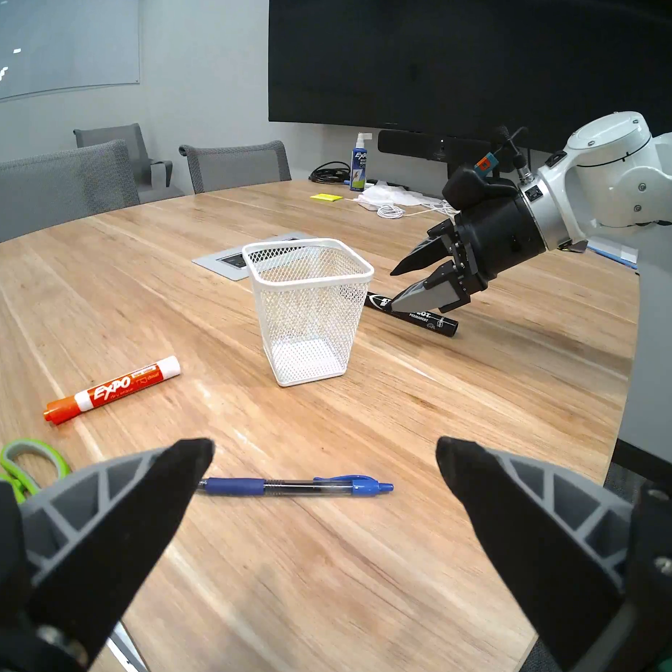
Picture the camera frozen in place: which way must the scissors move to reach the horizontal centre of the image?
right

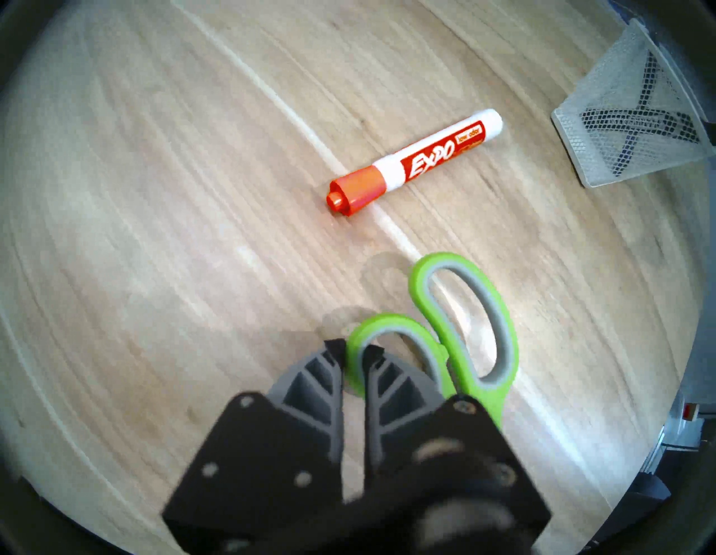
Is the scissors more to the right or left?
right

